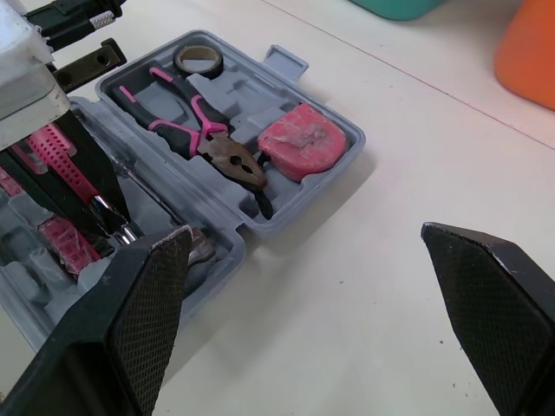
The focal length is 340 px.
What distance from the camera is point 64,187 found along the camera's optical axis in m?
0.17

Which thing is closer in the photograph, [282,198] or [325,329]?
[325,329]

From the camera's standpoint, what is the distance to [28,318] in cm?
18.5

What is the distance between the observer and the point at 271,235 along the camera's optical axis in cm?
21.5

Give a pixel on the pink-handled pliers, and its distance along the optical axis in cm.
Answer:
(231, 159), 24.5 cm

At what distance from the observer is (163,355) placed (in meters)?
0.08

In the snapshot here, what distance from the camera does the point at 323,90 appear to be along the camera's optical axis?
0.30 metres

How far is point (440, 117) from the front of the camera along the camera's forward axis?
0.29 meters

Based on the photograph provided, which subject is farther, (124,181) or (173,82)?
(173,82)

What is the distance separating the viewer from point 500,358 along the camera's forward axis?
6.8 cm

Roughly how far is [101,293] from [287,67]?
0.26 metres

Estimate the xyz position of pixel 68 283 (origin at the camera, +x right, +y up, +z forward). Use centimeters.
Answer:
(-12.4, -4.3, 19.7)

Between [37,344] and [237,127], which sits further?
[237,127]

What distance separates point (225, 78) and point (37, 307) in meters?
0.22

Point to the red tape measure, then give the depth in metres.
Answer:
(300, 141), 0.247 metres

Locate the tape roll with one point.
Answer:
[198,59]

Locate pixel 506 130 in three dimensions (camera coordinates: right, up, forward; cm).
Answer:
(19.8, 6.9, 29.1)

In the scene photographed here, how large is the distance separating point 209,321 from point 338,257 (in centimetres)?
9.0

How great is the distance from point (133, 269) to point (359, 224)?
187mm

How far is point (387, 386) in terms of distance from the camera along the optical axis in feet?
0.61
